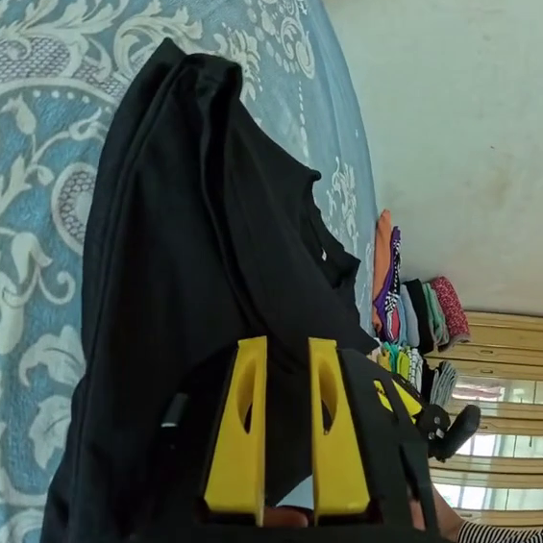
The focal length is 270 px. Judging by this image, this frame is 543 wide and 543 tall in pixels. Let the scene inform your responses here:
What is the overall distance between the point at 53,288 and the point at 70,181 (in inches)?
2.35

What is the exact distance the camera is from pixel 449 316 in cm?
169.6

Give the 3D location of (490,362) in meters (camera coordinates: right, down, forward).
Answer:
(2.043, 0.701, 1.891)

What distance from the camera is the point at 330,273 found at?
0.55 m

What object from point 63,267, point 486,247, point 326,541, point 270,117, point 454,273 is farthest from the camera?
point 454,273

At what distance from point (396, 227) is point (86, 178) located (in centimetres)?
153.4

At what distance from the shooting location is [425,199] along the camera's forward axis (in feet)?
4.42

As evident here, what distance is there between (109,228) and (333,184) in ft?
1.89

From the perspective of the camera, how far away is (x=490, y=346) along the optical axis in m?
1.96

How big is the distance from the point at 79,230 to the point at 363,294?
1.02 m

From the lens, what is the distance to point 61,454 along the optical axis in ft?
0.31

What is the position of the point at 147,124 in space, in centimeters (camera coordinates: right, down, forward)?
(-7.4, -9.4, 14.8)

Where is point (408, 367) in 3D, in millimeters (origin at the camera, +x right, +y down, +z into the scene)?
(607, 391, 1031)

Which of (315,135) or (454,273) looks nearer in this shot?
(315,135)

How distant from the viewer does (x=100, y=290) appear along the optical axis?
0.12m

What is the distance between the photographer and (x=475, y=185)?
114.8 cm

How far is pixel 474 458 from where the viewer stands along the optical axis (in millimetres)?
1574

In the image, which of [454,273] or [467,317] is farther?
[467,317]

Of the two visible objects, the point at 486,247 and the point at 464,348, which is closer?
the point at 486,247

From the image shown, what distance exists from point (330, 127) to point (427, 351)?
68.40 inches

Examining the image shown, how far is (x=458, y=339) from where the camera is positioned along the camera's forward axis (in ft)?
5.20

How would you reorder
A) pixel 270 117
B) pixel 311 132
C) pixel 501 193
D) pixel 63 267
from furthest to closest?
pixel 501 193, pixel 311 132, pixel 270 117, pixel 63 267

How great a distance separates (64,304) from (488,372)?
9.358 feet
